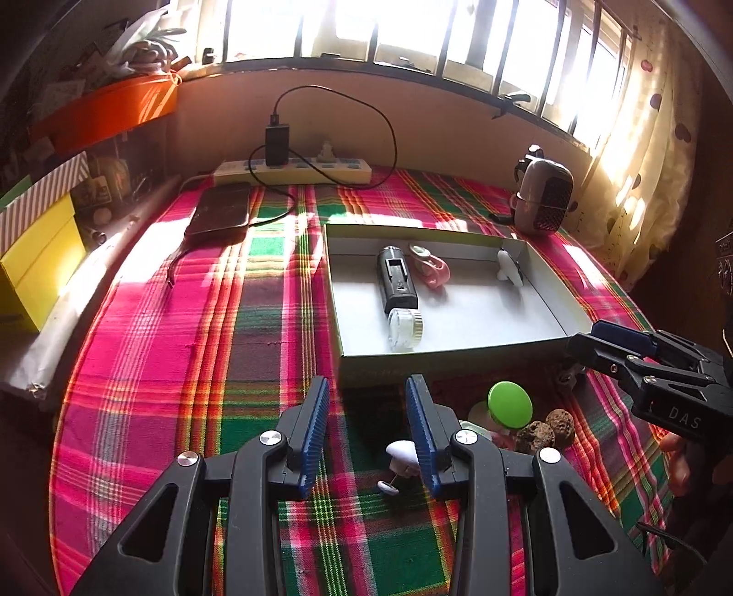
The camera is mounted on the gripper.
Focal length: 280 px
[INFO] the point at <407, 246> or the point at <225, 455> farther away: the point at <407, 246>
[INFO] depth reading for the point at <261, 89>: 371 mm
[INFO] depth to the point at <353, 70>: 378 mm
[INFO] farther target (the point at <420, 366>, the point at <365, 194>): the point at <365, 194>
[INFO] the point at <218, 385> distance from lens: 161 mm
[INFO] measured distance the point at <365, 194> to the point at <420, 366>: 316 mm
